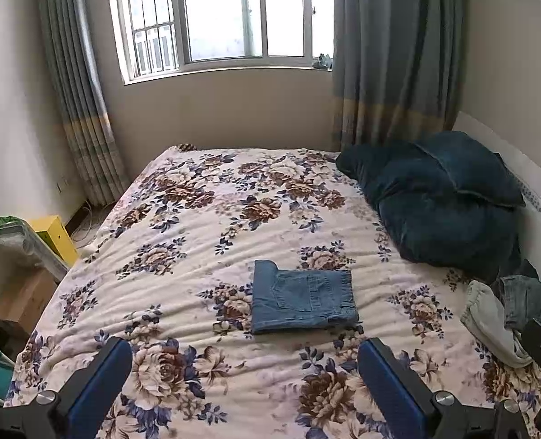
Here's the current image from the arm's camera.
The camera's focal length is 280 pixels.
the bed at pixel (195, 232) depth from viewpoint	92.4 cm.
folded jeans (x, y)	(303, 296)
